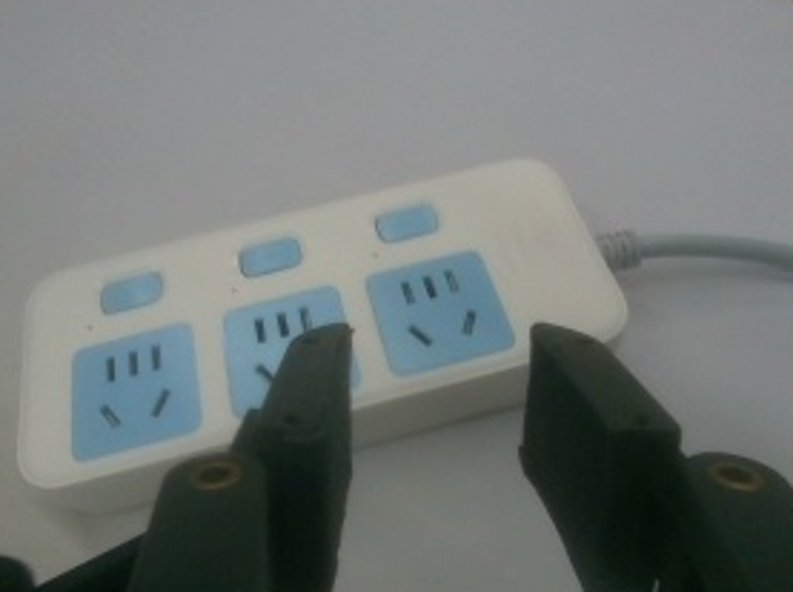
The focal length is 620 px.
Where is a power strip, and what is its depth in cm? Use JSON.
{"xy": [442, 261], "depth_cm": 18.0}
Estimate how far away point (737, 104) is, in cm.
24.7
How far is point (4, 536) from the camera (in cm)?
18.0
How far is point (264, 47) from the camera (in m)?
0.285
